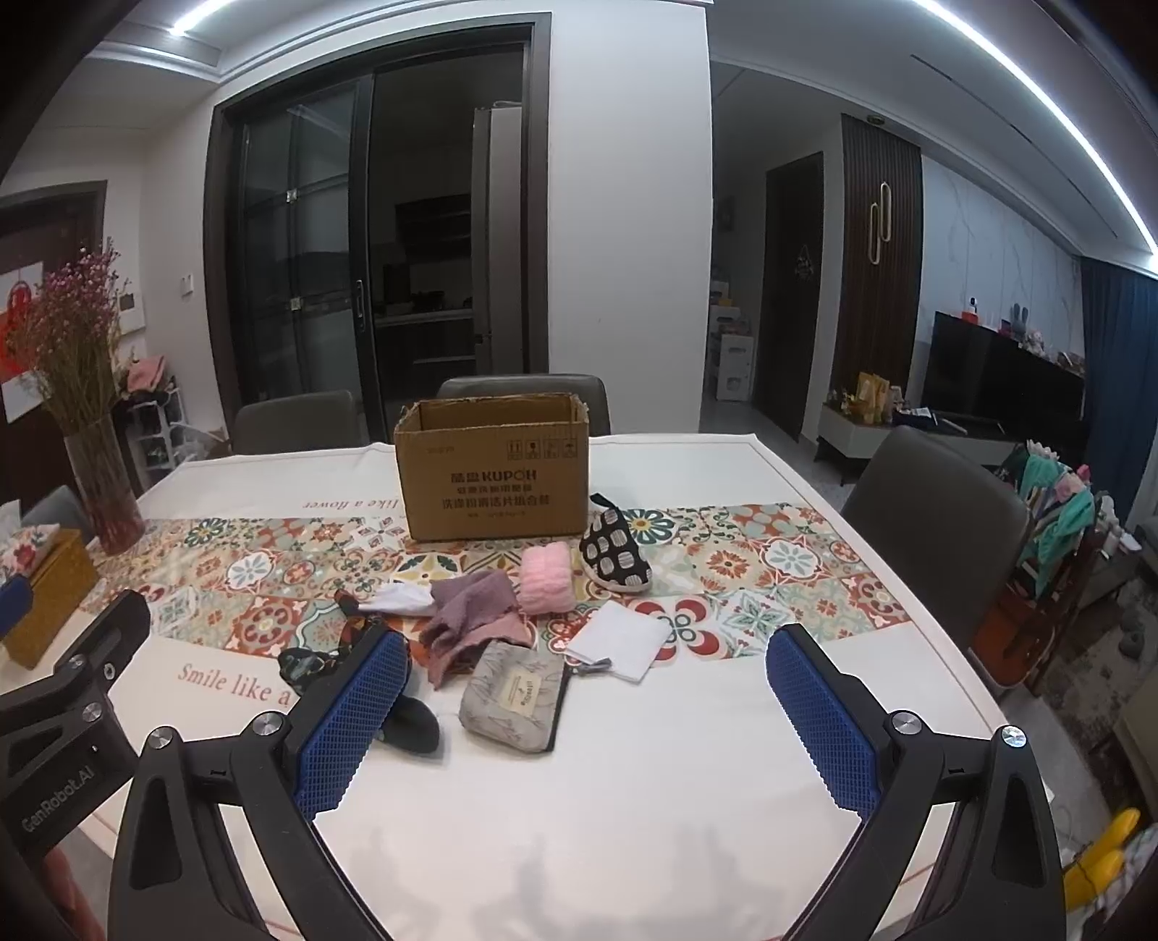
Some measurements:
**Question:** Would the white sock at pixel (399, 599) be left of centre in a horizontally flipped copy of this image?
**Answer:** no

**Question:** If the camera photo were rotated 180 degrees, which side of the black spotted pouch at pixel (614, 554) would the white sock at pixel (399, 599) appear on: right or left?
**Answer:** right

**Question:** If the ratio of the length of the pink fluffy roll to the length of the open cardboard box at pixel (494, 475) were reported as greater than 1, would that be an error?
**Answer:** yes

